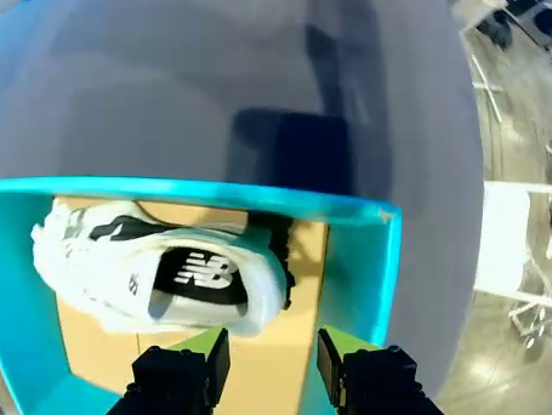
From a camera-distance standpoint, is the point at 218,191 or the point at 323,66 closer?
the point at 218,191

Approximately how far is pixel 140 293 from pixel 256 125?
20.3 centimetres

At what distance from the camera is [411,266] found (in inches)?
10.76

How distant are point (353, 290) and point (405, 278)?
0.136 metres

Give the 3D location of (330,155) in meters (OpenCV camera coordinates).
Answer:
(0.059, -0.057, 0.273)

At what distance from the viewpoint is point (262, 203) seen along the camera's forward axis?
0.134m

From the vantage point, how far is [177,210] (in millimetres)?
259

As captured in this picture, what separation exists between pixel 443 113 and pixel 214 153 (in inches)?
12.02

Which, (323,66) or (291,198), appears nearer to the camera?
(291,198)

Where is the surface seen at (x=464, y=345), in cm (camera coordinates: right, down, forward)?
(115.0, 80.1, 107.4)

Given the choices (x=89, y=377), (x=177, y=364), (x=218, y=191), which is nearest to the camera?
(x=177, y=364)

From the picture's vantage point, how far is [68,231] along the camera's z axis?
0.179 metres

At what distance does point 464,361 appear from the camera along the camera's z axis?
3.517 ft

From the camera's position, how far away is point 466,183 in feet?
0.922

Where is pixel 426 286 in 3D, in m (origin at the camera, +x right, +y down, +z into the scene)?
(0.191, 0.097, 0.274)

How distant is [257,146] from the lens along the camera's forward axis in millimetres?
269

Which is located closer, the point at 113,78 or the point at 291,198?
the point at 291,198

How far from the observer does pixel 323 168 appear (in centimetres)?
27.2

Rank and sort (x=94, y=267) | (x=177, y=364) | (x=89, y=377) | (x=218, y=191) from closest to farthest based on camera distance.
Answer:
1. (x=177, y=364)
2. (x=218, y=191)
3. (x=94, y=267)
4. (x=89, y=377)

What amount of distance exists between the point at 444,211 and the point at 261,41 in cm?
31.4

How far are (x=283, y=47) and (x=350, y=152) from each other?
0.155 m

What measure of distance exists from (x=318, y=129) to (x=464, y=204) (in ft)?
0.725

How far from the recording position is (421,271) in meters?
0.274
